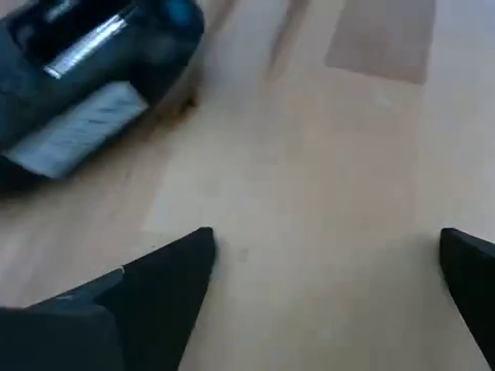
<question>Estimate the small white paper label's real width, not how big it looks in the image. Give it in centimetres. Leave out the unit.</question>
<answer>1.6</answer>
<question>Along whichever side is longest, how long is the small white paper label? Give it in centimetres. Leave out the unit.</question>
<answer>4.4</answer>
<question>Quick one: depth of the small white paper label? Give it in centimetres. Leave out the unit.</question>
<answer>11.1</answer>
